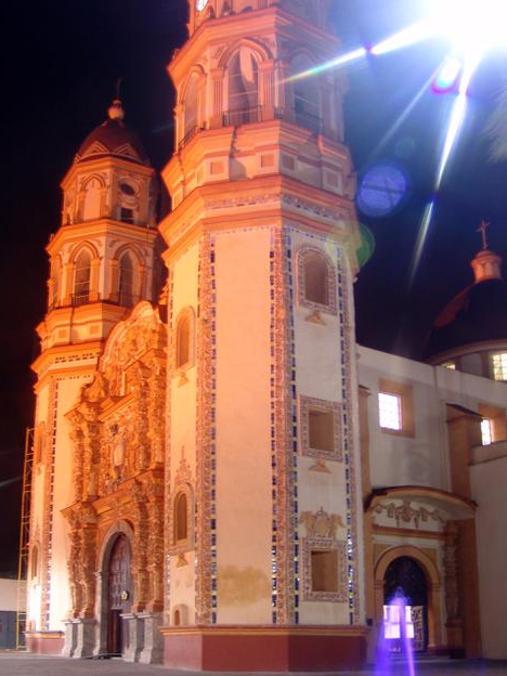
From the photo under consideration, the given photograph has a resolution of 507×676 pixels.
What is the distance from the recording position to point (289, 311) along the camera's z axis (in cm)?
2195

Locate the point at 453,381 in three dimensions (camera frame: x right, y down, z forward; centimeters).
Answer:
(617, 135, 2927)

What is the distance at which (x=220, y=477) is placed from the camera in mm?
20834

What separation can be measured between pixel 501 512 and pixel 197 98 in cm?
1402

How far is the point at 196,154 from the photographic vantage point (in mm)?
23766

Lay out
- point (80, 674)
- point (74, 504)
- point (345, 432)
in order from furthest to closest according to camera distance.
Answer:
point (74, 504), point (345, 432), point (80, 674)

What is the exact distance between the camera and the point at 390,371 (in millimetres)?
27480

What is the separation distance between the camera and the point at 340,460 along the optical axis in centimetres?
2168

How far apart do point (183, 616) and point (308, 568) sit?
10.0 ft

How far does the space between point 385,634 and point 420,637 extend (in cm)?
133

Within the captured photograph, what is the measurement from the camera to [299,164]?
23.6 meters

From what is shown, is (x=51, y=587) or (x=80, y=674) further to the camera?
(x=51, y=587)

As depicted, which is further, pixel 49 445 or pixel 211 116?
pixel 49 445

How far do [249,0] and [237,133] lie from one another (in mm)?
4213

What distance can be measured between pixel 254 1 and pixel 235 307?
28.3ft

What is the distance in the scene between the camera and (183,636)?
20585 mm

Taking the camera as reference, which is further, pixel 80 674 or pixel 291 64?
pixel 291 64

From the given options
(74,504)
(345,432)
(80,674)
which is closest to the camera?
(80,674)

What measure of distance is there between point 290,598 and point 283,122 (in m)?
11.2

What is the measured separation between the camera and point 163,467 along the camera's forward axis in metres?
24.5

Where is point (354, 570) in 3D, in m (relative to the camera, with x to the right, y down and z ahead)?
(2.24, 5.15, 21.00)

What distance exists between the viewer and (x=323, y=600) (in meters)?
20.3

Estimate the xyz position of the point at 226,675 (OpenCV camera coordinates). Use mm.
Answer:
(-507, 6443, 18132)
